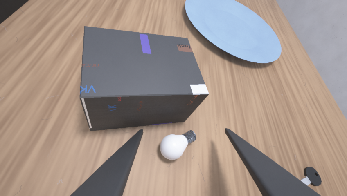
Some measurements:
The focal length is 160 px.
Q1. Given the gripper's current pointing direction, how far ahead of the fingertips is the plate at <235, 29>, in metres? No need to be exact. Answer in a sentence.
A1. To be level with the plate at <235, 29>, the gripper must still advance 0.22 metres.

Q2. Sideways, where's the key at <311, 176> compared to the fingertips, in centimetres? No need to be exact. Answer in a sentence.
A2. Seen from the wrist camera, the key at <311, 176> is offset from the fingertips by 16 centimetres right.

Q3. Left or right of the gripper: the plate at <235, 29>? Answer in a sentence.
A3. With respect to the fingers, the plate at <235, 29> is located on the right.

